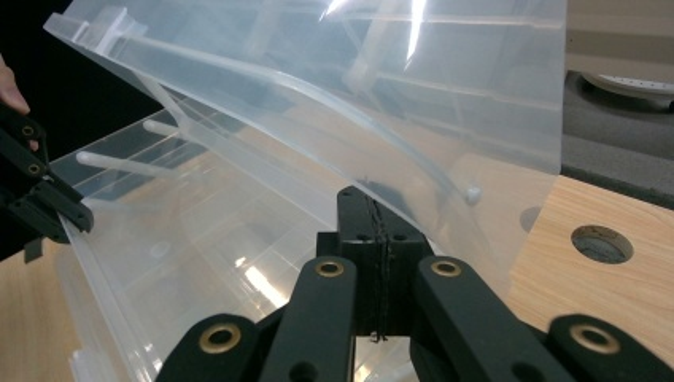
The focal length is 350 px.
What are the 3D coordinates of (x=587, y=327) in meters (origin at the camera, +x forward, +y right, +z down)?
(0.058, 0.043, 0.023)

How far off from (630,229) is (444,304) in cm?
39.5

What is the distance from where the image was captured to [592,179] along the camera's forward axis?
47.49 inches

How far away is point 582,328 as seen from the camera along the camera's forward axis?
5.8 cm

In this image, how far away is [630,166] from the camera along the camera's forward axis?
122.6 cm

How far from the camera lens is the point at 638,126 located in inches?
54.38

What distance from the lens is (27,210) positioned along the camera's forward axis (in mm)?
218

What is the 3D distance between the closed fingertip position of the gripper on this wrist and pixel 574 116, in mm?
1768

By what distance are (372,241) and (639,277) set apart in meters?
0.35

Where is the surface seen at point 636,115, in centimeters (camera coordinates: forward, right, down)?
(143.5, 125.7, -31.5)

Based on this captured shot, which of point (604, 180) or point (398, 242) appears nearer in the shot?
point (398, 242)

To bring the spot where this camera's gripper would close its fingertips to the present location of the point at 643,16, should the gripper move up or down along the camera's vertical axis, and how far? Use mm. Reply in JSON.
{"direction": "up", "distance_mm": 506}

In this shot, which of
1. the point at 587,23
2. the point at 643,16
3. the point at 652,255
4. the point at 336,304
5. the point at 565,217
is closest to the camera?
the point at 336,304

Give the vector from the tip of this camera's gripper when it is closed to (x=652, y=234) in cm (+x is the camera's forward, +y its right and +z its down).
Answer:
(22.3, 30.1, 3.7)

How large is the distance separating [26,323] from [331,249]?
1.525 ft

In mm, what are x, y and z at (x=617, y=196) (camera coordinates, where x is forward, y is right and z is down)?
(379, 311, 7)

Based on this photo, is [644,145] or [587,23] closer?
[587,23]

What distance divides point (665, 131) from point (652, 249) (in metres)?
1.43

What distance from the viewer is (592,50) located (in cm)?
111.2

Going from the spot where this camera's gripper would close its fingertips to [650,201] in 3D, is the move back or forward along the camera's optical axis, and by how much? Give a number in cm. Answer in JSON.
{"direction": "forward", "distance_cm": 98.5}

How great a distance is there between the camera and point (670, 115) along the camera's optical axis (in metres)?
1.40

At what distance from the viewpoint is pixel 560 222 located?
1.198ft

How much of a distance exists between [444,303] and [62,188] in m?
0.26

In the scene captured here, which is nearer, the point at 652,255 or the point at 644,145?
the point at 652,255

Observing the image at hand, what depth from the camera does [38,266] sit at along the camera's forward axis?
0.45 m

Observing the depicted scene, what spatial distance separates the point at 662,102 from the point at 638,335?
166.4 centimetres

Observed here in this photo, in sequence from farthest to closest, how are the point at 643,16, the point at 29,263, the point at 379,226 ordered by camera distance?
the point at 643,16 > the point at 29,263 > the point at 379,226
